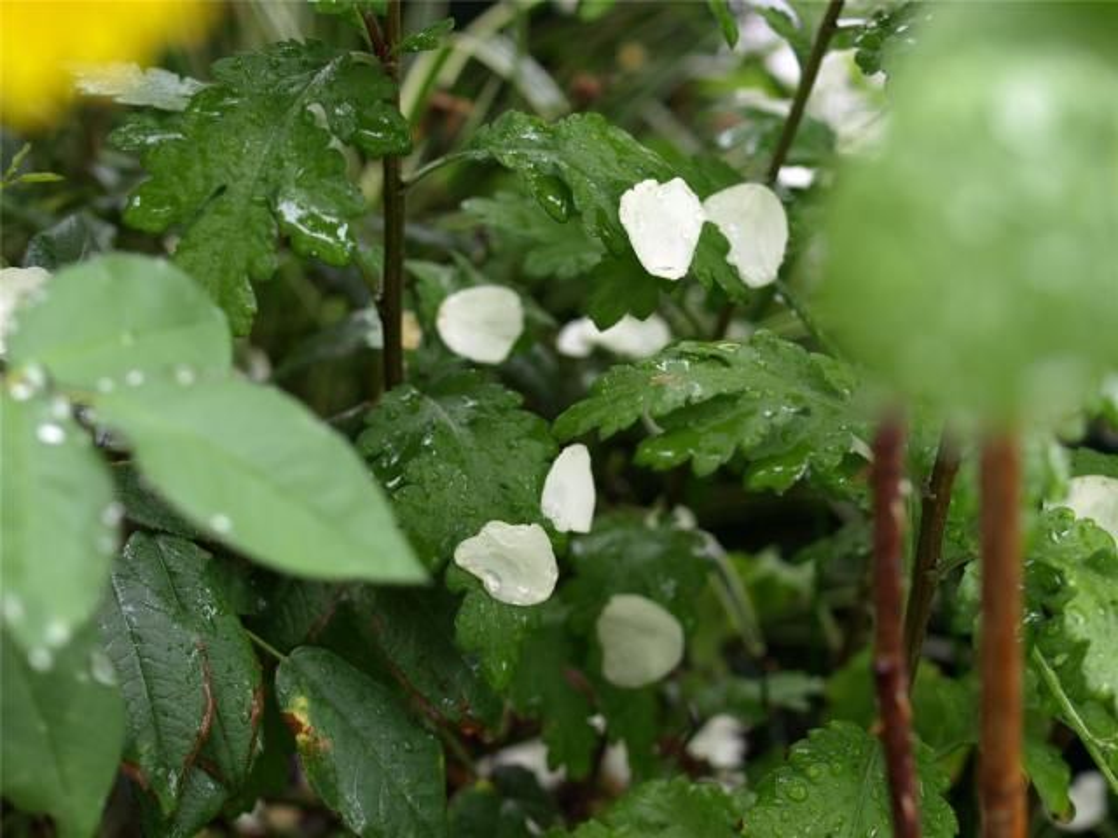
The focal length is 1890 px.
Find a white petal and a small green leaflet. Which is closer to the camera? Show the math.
White petal: pixel (510, 563), depth ≈ 37.8 cm
Small green leaflet: pixel (262, 477), depth ≈ 25.7 cm
Comparison: 25.7 < 37.8
Closer to the camera: small green leaflet
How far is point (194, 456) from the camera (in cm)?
25.6
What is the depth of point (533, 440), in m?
0.399
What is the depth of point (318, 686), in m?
0.384
